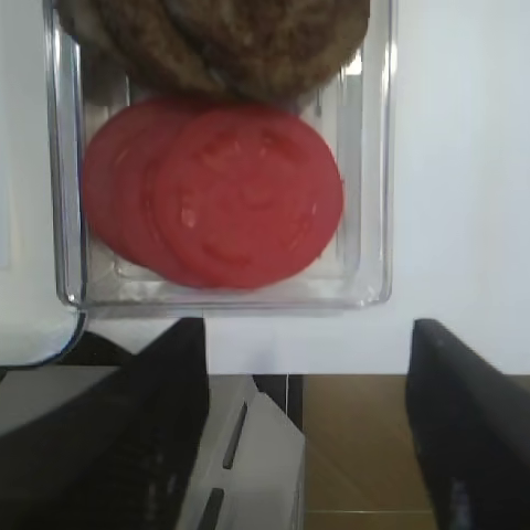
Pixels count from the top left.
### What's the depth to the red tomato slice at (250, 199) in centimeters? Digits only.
23.3

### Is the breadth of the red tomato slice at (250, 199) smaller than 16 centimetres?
yes

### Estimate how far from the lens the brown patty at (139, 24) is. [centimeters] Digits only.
19.3

